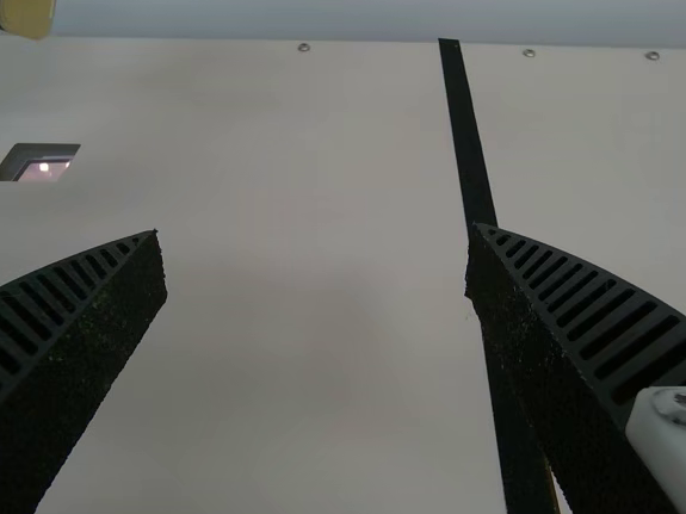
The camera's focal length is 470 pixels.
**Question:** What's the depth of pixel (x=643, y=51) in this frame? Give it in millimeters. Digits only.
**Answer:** 527

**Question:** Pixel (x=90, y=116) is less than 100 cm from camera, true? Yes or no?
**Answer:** yes

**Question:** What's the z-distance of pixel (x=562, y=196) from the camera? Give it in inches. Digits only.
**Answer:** 15.4

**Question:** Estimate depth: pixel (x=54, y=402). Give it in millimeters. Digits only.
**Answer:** 77

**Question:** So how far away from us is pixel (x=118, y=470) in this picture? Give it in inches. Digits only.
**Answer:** 10.4

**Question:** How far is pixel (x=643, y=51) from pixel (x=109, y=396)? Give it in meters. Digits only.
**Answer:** 0.634

